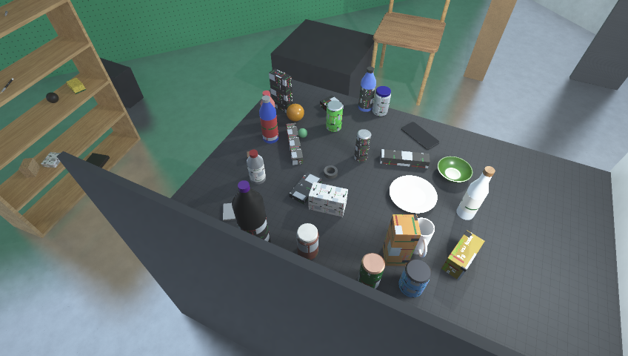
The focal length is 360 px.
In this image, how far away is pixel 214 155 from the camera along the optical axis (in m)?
1.443

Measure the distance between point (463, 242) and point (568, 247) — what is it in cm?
38.2

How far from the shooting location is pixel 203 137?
245.9cm

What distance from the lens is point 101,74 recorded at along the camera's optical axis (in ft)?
6.734

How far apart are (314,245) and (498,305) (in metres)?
0.569

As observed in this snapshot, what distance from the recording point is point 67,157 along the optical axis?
865 mm

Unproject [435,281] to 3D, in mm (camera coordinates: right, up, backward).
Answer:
(373, -318, -1104)

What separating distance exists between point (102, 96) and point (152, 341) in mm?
1491

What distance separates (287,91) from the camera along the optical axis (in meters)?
1.524

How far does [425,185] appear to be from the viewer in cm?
133.0

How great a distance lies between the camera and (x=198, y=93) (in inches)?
109.01

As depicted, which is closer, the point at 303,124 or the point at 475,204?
the point at 475,204

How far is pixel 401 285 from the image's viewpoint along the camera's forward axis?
106.6 cm

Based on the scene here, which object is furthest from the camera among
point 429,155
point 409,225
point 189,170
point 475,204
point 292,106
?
point 189,170

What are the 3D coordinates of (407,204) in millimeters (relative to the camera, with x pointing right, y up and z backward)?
(336, -94, -1285)

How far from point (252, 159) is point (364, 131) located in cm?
42.5

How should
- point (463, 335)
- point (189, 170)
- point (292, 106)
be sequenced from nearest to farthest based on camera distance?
1. point (463, 335)
2. point (292, 106)
3. point (189, 170)

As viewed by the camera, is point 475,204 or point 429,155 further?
point 429,155

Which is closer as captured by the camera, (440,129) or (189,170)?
(440,129)

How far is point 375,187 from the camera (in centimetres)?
133.9

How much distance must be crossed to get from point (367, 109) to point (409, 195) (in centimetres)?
48.7

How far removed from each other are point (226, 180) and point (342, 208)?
1.517 ft

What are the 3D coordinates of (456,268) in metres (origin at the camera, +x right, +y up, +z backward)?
(0.428, -0.270, -1.075)
